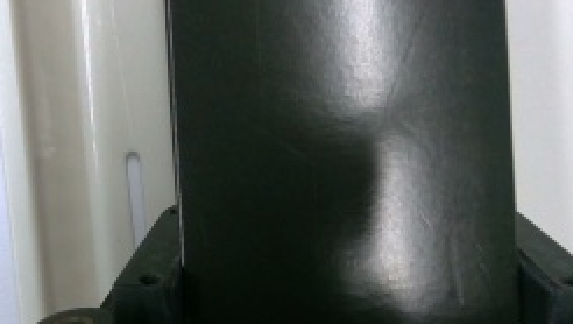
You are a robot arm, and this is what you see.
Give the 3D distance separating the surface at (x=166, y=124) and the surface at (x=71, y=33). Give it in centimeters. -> around 3.2 cm
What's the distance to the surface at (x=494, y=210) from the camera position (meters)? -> around 0.078 m
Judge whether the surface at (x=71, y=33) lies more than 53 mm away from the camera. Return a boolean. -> true
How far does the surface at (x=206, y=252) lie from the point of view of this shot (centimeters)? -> around 7.8 cm
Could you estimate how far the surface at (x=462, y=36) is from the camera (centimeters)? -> around 8.0 cm
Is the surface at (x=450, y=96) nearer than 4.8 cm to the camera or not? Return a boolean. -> false
